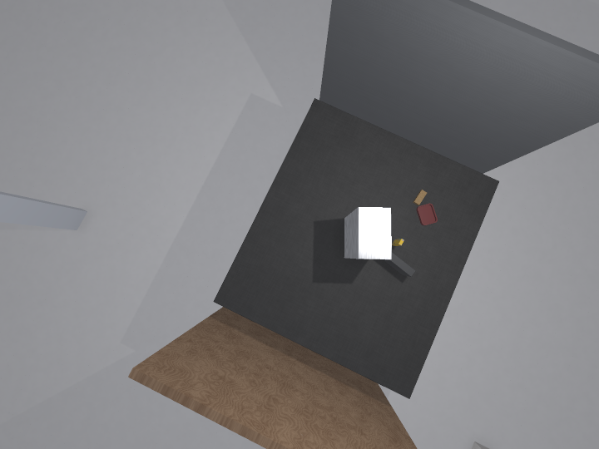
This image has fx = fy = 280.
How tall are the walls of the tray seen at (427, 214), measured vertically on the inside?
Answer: 9 millimetres
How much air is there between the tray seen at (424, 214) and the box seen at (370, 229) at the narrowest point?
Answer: 175 millimetres
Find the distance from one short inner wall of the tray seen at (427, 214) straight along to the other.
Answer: 65 millimetres
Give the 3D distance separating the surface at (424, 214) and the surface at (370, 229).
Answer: 365 millimetres
